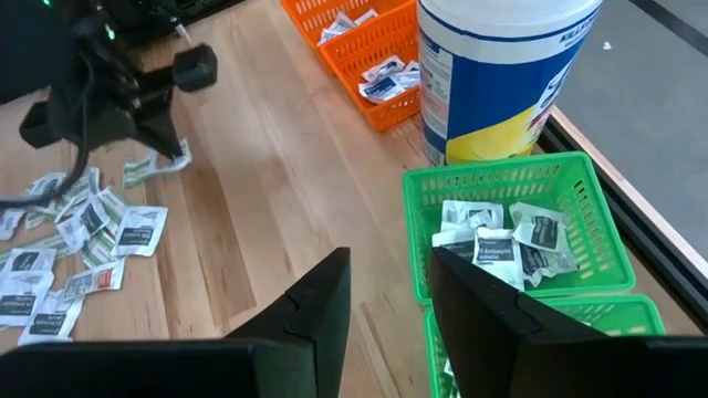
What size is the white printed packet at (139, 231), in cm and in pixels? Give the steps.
Physical size ≈ 5.4 cm
Edge pixels: (133, 254), (147, 206)
Size in the image = √((147 - 133)² + (254 - 206)²) = 50 px
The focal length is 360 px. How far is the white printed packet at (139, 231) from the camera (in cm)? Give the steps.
Depth = focal length × physical size / size in the image = 360 × 5.4 / 50 = 38.9 cm
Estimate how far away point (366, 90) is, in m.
0.417
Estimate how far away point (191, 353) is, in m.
0.034
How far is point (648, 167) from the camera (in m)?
1.209
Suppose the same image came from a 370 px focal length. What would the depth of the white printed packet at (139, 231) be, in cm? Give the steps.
Depth = focal length × physical size / size in the image = 370 × 5.4 / 50 = 40.0 cm
